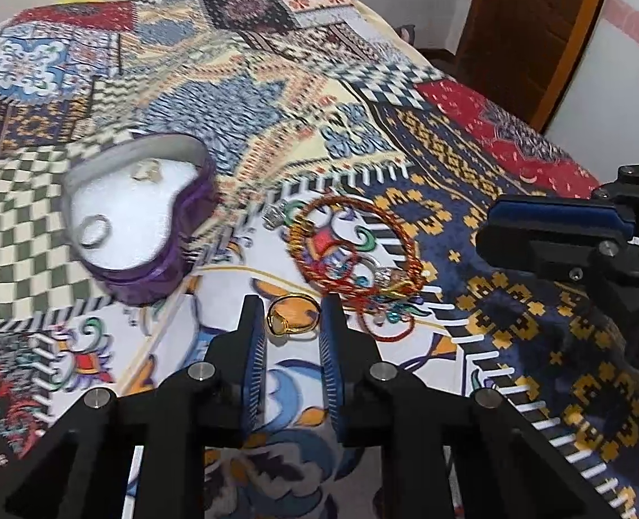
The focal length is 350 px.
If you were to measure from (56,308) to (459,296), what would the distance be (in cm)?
21.5

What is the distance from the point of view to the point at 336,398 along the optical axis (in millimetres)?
82

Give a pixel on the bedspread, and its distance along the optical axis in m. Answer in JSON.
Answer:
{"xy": [461, 171], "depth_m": 0.229}

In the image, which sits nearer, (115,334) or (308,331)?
(308,331)

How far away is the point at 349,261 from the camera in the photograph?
6.16 inches

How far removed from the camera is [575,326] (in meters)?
0.124

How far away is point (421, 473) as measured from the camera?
0.178 feet

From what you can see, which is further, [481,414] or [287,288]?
[287,288]

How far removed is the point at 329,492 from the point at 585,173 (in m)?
0.337

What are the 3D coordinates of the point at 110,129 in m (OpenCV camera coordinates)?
(-0.172, -0.104, 0.233)

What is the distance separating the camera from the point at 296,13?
1.686 feet

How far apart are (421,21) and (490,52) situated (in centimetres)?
43.8

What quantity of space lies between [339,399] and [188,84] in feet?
1.002

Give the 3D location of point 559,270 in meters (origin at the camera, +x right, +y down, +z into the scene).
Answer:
(0.075, 0.006, 0.089)

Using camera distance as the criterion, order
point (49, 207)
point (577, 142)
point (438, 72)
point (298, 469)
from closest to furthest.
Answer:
point (298, 469) < point (49, 207) < point (438, 72) < point (577, 142)

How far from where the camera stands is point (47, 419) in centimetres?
11.6

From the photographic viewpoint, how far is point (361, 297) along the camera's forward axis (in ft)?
0.477

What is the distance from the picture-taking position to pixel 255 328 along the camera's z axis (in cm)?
10.3
